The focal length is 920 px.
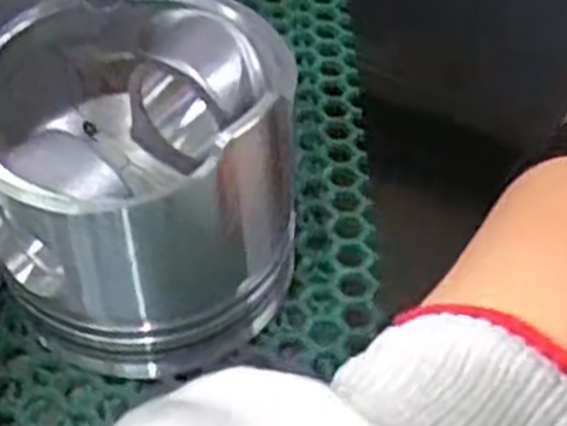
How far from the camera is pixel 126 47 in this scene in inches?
11.13

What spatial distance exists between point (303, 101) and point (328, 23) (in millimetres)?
51

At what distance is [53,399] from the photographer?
0.268 meters

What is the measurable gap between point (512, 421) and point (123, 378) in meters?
0.132

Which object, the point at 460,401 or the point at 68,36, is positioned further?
the point at 68,36

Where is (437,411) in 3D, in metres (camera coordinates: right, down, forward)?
(0.029, 0.037, 0.174)

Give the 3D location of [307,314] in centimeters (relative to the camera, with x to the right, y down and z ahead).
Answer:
(0.7, 3.2, 28.8)

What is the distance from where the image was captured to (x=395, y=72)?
3.842ft

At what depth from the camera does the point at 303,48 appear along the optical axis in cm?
37.2

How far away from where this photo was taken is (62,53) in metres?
0.282

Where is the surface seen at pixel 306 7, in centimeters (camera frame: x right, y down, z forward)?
(0.9, -8.7, 38.9)

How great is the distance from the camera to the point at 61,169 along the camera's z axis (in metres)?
0.232

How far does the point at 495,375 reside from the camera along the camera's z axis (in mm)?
184

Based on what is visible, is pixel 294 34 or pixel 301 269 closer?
pixel 301 269

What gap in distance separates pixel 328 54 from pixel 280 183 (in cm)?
11.5

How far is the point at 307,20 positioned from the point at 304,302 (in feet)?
0.464

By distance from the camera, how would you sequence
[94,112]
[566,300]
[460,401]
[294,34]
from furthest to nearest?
[294,34] > [94,112] > [566,300] > [460,401]

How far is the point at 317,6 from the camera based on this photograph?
0.388 metres

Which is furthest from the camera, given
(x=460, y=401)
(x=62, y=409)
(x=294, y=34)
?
(x=294, y=34)

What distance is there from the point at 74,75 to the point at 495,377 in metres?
0.169

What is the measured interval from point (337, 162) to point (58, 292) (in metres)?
0.121

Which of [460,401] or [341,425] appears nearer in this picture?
[341,425]

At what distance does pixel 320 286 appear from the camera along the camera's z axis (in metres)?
0.295
